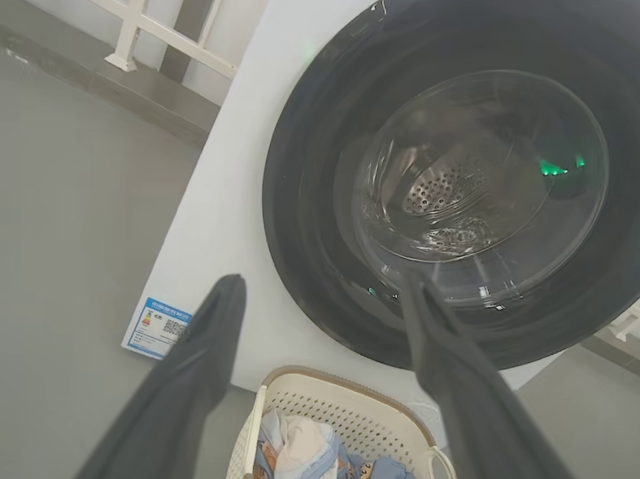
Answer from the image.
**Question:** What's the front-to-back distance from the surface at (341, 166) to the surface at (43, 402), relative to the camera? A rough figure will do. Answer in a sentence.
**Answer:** Subtracting the depth of the surface at (341, 166) from that of the surface at (43, 402) gives 75 millimeters.

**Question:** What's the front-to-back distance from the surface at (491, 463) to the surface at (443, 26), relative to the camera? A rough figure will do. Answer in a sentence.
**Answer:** Subtracting the depth of the surface at (491, 463) from that of the surface at (443, 26) gives 288 millimeters.

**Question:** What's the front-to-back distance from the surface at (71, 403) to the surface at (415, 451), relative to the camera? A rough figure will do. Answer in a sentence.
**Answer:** Subtracting the depth of the surface at (71, 403) from that of the surface at (415, 451) gives 83 millimeters.

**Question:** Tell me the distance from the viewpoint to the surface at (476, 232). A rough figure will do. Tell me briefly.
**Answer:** The depth at the surface at (476, 232) is 535 millimeters.

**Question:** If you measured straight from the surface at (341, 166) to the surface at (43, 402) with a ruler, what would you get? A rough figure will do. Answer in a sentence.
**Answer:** The distance from the surface at (341, 166) to the surface at (43, 402) is 474 millimeters.

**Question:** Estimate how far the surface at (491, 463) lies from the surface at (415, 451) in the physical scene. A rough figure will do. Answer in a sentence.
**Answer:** The surface at (415, 451) and the surface at (491, 463) are 630 millimeters apart.

